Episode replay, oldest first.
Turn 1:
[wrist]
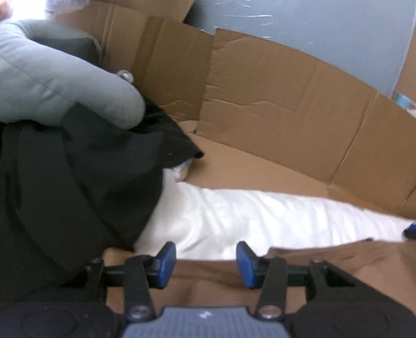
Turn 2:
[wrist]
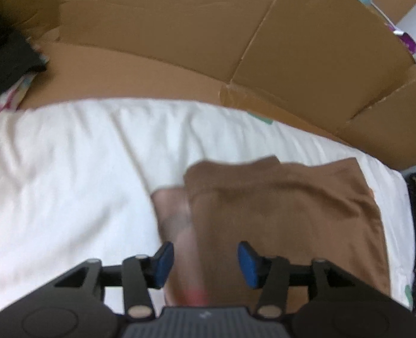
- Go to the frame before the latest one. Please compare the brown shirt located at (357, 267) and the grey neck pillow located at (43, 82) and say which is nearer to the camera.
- The grey neck pillow.
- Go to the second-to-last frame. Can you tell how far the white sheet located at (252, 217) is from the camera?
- 259 millimetres.
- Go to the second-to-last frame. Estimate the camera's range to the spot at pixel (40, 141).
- 154 millimetres.
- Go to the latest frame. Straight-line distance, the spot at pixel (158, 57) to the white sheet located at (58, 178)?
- 225 millimetres.
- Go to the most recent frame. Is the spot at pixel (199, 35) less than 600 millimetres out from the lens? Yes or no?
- Yes.
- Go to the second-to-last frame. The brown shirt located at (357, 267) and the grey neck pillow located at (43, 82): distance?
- 396 millimetres.
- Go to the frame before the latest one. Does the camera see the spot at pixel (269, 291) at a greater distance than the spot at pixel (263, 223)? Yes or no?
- No.
